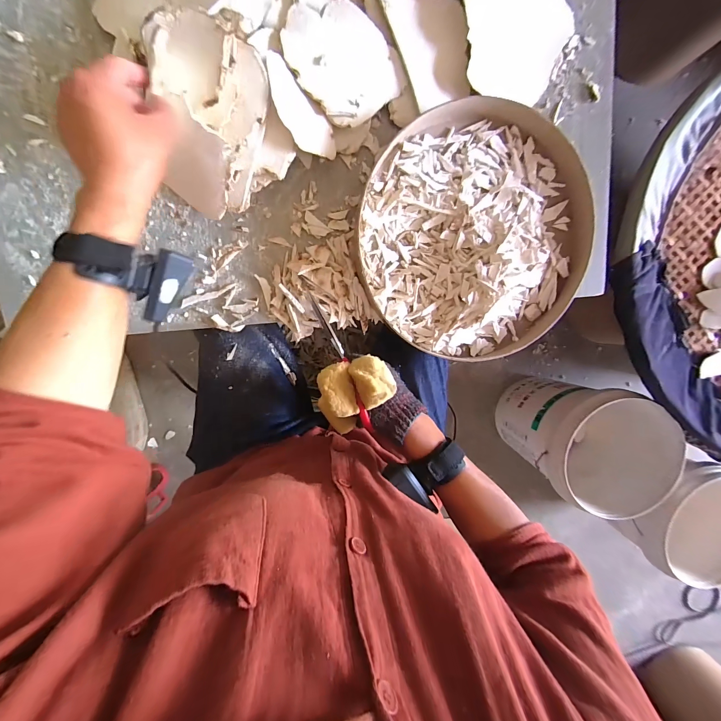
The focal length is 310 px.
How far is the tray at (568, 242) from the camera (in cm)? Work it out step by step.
Opposite edges: (473, 95), (473, 361)
True size ≈ 34.0 cm
Size in the image = 361 − 95 = 266 px
Depth = focal length × true size ÷ size in the image = 310 × 34.0 ÷ 266 = 39.6 cm
